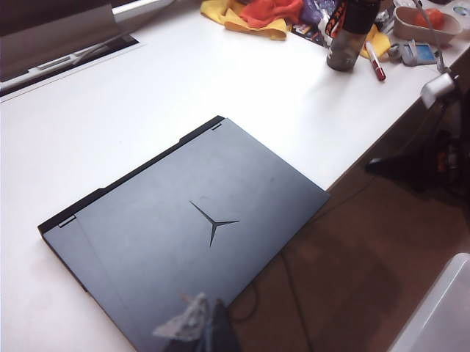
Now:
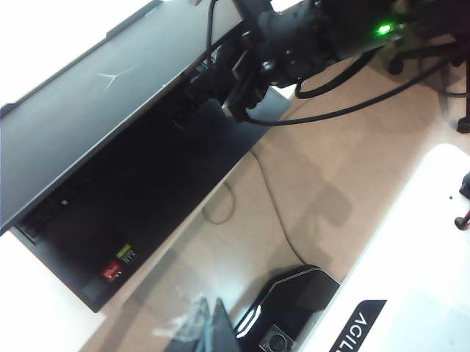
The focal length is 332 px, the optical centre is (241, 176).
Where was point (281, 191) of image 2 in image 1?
[306, 294]
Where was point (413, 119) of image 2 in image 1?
[440, 236]
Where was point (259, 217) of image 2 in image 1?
[282, 320]
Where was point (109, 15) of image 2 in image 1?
[181, 123]
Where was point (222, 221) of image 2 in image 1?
[244, 320]
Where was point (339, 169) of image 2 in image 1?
[366, 278]
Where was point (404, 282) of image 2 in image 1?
out of view
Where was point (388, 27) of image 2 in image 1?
moved
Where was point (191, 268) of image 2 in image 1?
out of view
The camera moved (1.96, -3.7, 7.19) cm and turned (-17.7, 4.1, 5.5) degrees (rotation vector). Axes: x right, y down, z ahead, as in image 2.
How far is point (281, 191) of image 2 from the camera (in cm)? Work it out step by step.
In image 1: (306, 294)
Lens distortion: small
With the camera's turn undone = (306, 294) rotated by (17.7, -4.1, -5.5) degrees = (284, 181)
Parallax in y = 181 − 191 = -10 px
Pixels from centre = 181 − 176 = 5 px
Depth = (focal length × move down − pixels from centre × move ahead) / parallax = (332 × (-3.7) − 5 × 7.19) / (-10) = (-1228.4 − 35.95) / (-10) = -1264.35 / (-10) = 126.4 cm
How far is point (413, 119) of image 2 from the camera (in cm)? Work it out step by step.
In image 1: (440, 236)
Lens distortion: small
With the camera's turn undone = (440, 236) rotated by (17.7, -4.1, -5.5) degrees = (409, 115)
Parallax in x = 409 − 413 = -4 px, too small to triangulate
Depth ≈ 145.0 cm
